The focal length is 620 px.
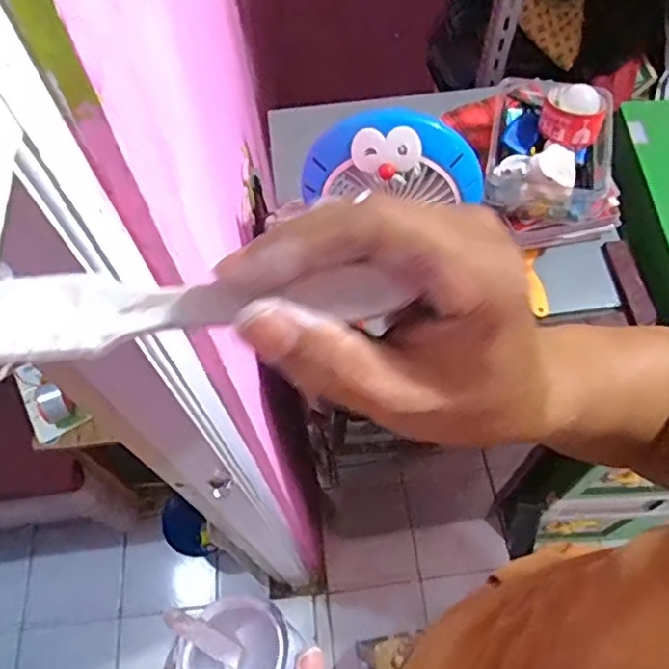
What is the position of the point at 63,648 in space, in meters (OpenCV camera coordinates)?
(-0.869, 1.006, 2.097)

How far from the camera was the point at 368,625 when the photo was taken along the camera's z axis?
204.2 centimetres

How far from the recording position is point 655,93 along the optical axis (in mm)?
1429

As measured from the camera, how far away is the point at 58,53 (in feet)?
0.982

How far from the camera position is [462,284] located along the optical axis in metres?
0.178

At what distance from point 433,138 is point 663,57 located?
99.1cm

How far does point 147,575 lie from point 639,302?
1.887 m

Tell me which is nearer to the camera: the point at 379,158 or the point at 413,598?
the point at 379,158

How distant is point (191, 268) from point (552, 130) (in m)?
0.602

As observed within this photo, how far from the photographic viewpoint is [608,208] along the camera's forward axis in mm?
916

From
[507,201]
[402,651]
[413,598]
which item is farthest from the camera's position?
[413,598]

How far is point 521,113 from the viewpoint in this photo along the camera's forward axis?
0.898 meters

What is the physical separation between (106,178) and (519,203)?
640 millimetres

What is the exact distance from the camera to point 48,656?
2075mm

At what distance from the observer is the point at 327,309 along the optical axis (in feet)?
0.591

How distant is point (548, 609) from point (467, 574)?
72.82 inches

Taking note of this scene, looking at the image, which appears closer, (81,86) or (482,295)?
(482,295)

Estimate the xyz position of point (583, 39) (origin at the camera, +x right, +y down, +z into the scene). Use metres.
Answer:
(0.591, -0.700, 1.420)

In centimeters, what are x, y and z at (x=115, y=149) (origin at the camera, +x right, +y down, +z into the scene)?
(-12.6, -10.7, 36.2)

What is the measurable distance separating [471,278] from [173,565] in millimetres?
2270

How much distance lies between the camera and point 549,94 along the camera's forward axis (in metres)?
0.871

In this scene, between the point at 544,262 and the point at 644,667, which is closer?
the point at 644,667

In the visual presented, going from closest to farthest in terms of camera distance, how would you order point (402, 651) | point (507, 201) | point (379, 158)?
point (379, 158) → point (507, 201) → point (402, 651)
